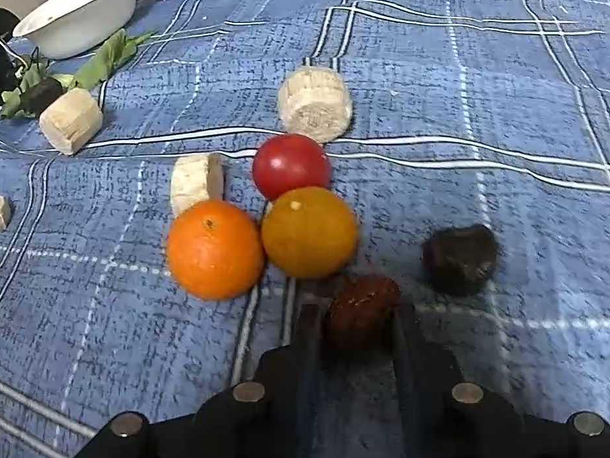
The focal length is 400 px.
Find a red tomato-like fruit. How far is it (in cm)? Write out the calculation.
Location: (291, 161)
Opposite edges: (252, 173), (326, 155)
Apparent size = √((326 - 252)² + (173 - 155)²) = 76 px
Real size ≈ 2.9 cm
Distance from the camera = focal length × real size / apparent size = 400 × 2.9 / 76 = 15.3 cm
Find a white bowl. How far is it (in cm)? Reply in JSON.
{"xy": [77, 19], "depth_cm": 25.9}
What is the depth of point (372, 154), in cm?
17.8
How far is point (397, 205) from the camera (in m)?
0.159
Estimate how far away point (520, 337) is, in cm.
12.1
